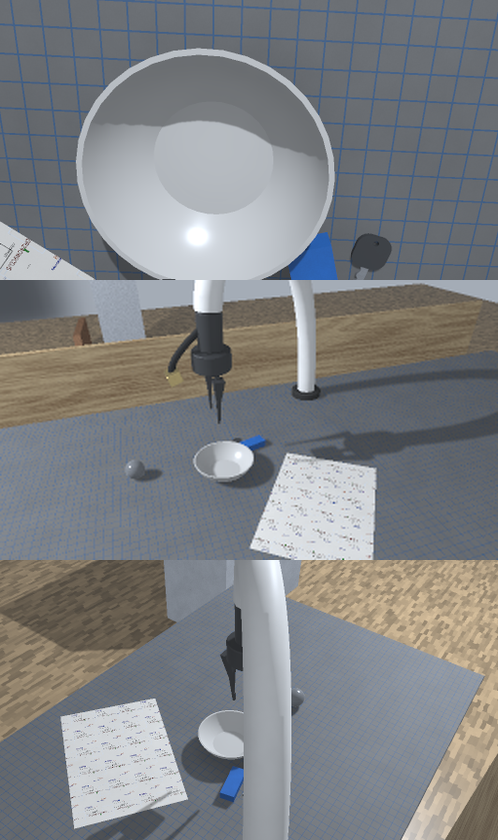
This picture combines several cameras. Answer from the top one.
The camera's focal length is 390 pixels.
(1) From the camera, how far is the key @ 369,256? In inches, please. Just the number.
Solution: 9.9
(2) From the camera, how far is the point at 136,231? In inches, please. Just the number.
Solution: 9.0
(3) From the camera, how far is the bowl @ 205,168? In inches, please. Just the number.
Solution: 9.4
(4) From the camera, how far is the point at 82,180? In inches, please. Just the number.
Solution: 8.1
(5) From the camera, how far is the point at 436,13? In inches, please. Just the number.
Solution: 8.3
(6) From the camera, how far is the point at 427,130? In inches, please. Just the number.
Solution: 9.1
